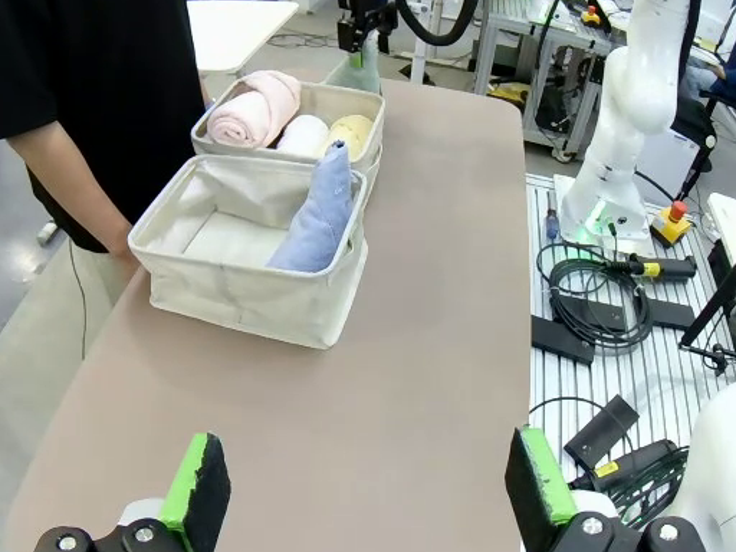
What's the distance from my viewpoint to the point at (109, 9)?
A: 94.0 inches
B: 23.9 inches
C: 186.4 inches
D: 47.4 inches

B

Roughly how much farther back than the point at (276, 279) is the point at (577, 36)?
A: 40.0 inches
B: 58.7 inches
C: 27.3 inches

B

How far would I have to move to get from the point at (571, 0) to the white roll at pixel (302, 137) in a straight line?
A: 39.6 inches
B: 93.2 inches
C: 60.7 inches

B

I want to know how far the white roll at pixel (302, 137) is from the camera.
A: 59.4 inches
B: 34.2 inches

B

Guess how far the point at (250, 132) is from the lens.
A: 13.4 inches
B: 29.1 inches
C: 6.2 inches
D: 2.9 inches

B

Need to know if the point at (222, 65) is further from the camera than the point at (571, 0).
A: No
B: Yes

A

